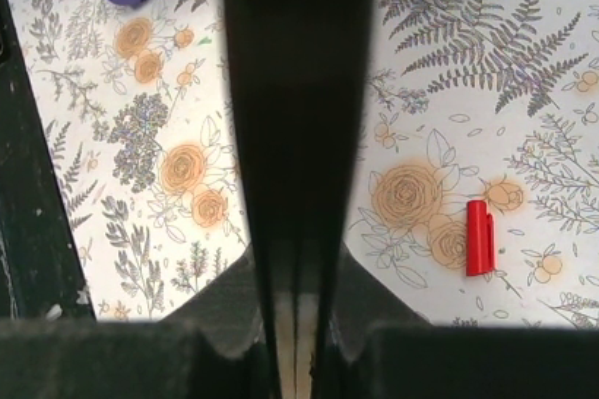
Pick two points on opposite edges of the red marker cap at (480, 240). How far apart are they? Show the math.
Physical span: about 4.0 cm
Opposite edges: (480, 200), (480, 274)
Apparent span = 274 - 200 = 74 px
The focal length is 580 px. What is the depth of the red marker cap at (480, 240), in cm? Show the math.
Depth = focal length * physical span / apparent span = 580 * 4.0 / 74 = 31.4 cm
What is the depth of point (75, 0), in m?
0.553
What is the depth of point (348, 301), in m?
0.088
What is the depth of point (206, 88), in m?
0.443
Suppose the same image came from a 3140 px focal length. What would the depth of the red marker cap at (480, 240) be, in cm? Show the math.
Depth = focal length * physical span / apparent span = 3140 * 4.0 / 74 = 169.7 cm
